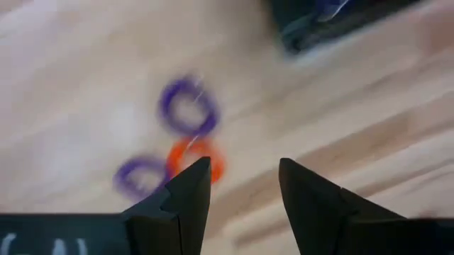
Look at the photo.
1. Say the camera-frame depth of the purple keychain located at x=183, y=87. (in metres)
0.206 metres
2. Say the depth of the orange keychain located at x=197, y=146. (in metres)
0.227 metres
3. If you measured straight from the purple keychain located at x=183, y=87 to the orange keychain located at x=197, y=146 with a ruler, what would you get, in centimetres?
5.9 centimetres
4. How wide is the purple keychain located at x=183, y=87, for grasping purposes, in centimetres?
5.7 centimetres
